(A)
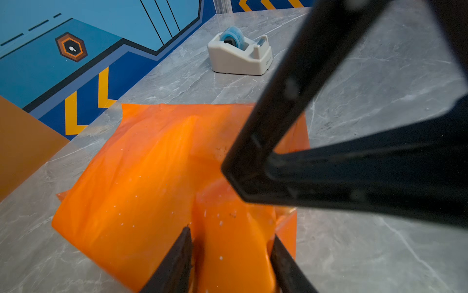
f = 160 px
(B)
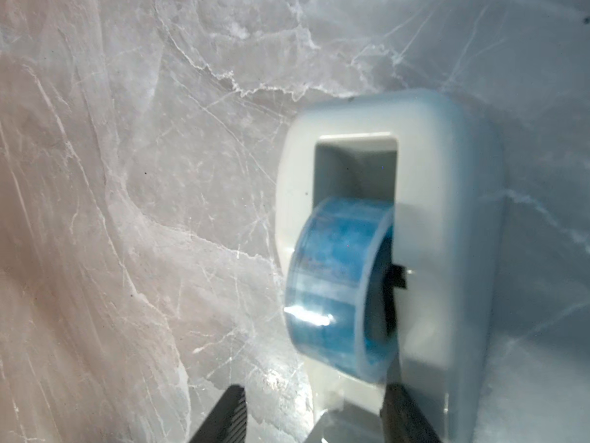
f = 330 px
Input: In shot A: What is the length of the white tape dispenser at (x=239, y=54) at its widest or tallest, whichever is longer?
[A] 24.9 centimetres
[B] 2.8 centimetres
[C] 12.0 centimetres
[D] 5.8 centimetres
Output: [C] 12.0 centimetres
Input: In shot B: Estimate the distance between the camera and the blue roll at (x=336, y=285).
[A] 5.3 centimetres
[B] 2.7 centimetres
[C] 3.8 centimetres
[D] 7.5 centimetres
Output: [D] 7.5 centimetres
